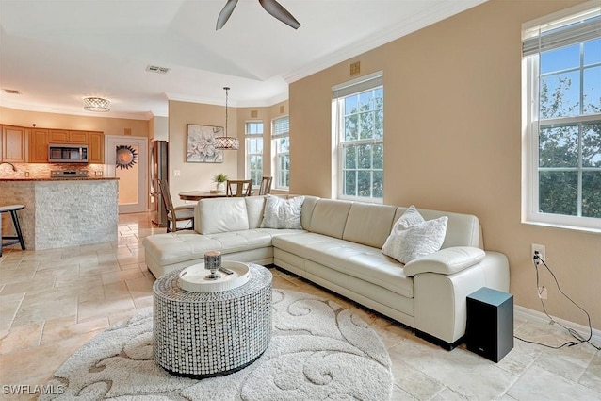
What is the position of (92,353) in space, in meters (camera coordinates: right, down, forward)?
(-1.32, 0.97, 2.02)

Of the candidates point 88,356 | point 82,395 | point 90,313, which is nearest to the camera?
point 82,395

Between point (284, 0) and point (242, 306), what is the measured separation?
3125mm

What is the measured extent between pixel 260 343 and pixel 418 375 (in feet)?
3.08

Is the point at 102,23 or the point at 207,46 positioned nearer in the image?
the point at 102,23

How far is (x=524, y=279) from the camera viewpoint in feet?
8.55

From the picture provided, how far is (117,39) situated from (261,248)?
3.49 meters

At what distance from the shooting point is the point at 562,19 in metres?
2.36

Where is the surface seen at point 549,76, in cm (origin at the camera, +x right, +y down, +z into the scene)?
(197, -98, 250)

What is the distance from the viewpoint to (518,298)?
2.64 metres

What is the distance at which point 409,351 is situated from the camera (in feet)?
6.78

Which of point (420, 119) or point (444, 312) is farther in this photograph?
point (420, 119)

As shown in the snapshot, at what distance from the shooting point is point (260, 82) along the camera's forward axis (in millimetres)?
5720

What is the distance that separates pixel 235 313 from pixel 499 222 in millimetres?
2342

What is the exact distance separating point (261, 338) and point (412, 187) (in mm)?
2341

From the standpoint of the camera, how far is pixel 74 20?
151 inches

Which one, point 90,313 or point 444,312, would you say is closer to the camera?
point 444,312

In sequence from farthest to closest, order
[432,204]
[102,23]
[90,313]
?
1. [102,23]
2. [432,204]
3. [90,313]

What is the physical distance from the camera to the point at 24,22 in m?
3.66

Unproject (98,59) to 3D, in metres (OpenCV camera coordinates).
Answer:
(-2.90, -2.01, 4.53)

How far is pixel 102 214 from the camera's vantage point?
212 inches

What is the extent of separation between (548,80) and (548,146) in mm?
521

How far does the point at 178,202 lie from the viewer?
22.5ft
